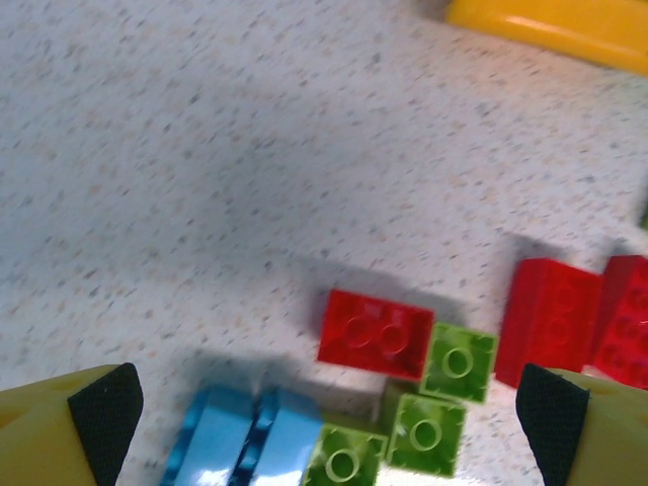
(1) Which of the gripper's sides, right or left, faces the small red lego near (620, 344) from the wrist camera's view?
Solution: right
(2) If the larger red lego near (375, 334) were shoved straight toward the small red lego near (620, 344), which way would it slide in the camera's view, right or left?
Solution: right
